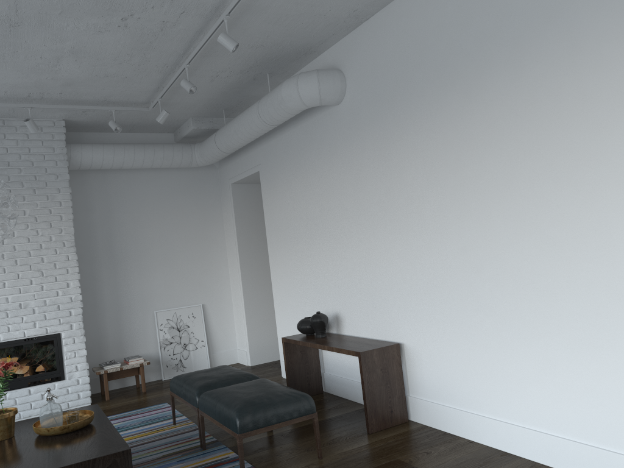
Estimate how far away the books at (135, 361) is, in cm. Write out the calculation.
Endpoints: (124, 362), (144, 360)
Real size: about 23.9 cm
Size in pixels = sqrt((144 - 124)^2 + (362 - 360)^2) = 20 px
Focal length: about 540 px
Depth = focal length * real size / size in pixels = 540 * 23.9 / 20 = 645.3 cm
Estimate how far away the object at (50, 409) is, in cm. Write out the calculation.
Endpoints: (49, 387), (51, 427)
Real size: about 27.2 cm
Size in pixels = sqrt((51 - 49)^2 + (427 - 387)^2) = 40 px
Depth = focal length * real size / size in pixels = 540 * 27.2 / 40 = 367.2 cm
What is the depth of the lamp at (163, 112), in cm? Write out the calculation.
Endpoints: (160, 99), (157, 122)
Real size: about 24.1 cm
Size in pixels = sqrt((160 - 157)^2 + (122 - 99)^2) = 23 px
Depth = focal length * real size / size in pixels = 540 * 24.1 / 23 = 565.8 cm
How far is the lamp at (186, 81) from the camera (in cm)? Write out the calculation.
Endpoints: (185, 66), (194, 92)
Real size: about 24.4 cm
Size in pixels = sqrt((194 - 185)^2 + (92 - 66)^2) = 28 px
Depth = focal length * real size / size in pixels = 540 * 24.4 / 28 = 470.6 cm
